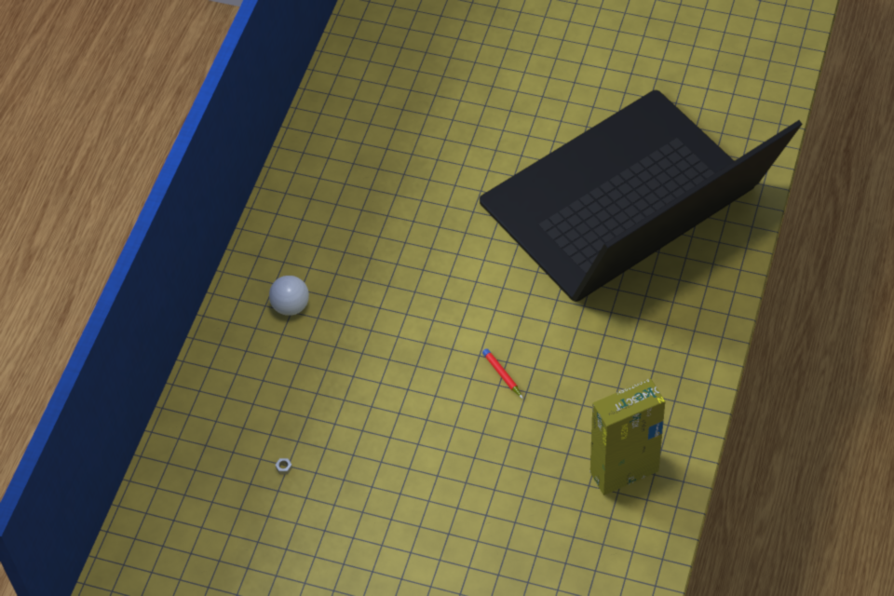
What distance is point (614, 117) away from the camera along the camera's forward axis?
3.011 m

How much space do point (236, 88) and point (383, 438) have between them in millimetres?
536

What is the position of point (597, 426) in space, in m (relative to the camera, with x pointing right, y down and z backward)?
(0.193, 0.166, -2.552)

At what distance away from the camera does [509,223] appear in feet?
9.533

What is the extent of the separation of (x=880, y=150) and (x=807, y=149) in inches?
5.58

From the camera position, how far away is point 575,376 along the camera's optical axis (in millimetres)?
2766

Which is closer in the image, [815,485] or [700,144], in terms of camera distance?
[700,144]

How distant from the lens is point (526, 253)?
9.477 ft

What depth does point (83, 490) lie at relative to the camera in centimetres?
256.4

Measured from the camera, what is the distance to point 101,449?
2594 mm

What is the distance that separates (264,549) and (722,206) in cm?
84.1

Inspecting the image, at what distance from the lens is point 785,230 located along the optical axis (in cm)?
380.9

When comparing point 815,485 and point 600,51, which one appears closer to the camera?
point 600,51

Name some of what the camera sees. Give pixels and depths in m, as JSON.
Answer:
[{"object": "laptop", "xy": [622, 192], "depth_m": 2.929}, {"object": "pen", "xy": [501, 372], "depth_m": 2.763}]

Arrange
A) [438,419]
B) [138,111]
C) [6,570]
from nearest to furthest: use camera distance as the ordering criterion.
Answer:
[6,570], [438,419], [138,111]

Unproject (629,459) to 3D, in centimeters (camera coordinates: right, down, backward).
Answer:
(24.0, 21.2, -260.8)

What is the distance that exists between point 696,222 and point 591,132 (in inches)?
9.06

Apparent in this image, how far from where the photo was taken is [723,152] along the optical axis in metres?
2.965
